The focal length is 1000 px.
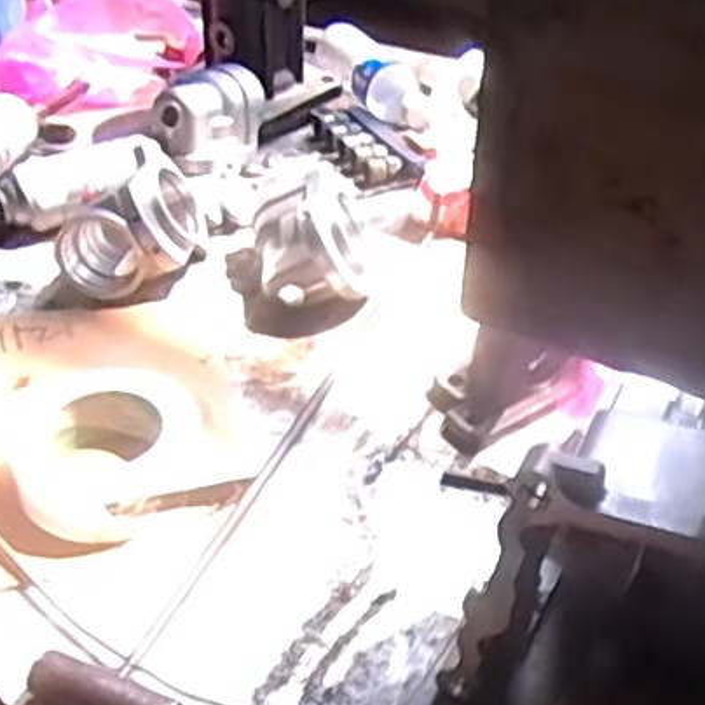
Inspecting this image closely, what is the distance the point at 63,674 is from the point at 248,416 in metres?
0.246

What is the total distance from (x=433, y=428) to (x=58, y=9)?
718 millimetres

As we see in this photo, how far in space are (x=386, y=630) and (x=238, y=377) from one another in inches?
10.04

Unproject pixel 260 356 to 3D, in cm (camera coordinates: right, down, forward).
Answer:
(-7.2, 0.4, 79.0)

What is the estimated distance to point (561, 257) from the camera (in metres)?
0.250

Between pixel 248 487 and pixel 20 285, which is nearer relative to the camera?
pixel 248 487

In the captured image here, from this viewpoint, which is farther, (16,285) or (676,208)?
(16,285)

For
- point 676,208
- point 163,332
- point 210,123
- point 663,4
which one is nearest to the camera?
point 663,4

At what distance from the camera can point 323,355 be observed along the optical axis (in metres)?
0.793

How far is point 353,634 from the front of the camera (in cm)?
58.5

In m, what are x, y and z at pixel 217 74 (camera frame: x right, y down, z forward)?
(-0.129, -0.267, 0.979)

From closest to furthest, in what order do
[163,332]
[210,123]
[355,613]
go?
1. [355,613]
2. [163,332]
3. [210,123]

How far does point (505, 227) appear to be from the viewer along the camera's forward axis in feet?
0.825

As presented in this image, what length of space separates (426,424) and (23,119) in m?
0.575

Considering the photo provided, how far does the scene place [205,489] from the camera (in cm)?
64.4

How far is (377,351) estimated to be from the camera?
31.15 inches

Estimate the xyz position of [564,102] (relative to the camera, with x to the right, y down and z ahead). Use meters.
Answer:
(0.048, -0.056, 0.224)

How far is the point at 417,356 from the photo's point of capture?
2.571ft

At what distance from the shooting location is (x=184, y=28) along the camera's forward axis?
3.924 ft

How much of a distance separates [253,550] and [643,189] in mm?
446

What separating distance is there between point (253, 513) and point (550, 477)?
0.305 m

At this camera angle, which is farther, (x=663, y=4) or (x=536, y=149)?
(x=536, y=149)

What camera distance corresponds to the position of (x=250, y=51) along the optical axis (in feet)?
3.511
